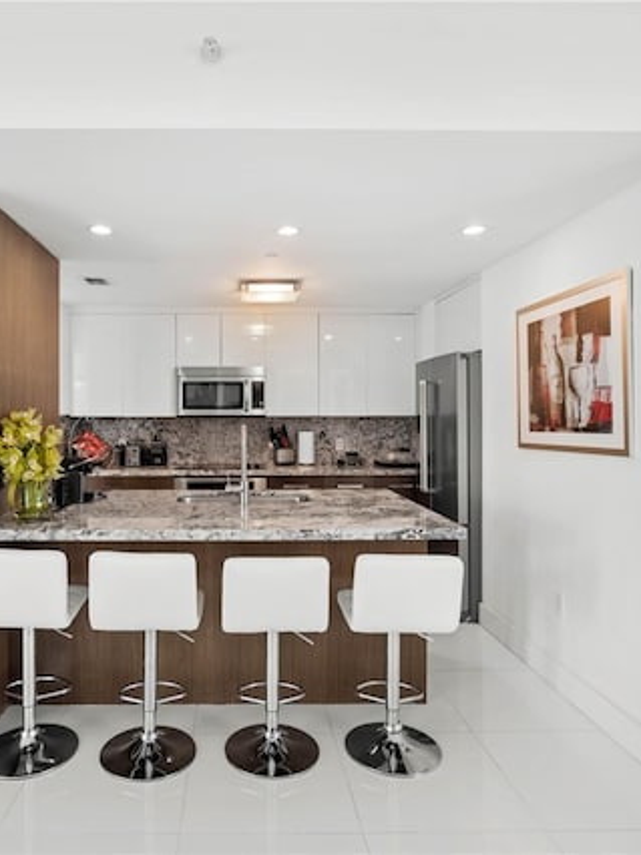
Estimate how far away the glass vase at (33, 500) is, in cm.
300.0
